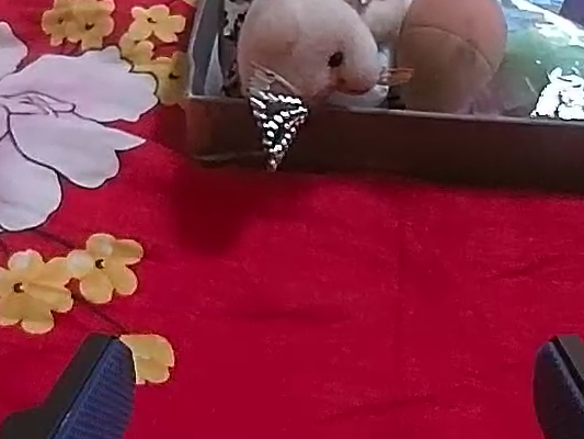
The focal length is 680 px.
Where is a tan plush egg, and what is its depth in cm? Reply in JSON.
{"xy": [449, 51], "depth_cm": 23.2}
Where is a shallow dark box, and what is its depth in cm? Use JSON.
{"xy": [517, 155], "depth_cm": 23.6}
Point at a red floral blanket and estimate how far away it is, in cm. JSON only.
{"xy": [354, 291], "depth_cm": 21.4}
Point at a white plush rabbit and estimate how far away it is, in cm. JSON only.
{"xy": [317, 37], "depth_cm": 19.5}
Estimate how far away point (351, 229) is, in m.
0.23
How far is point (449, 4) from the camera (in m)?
0.23
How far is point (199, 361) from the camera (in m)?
0.19
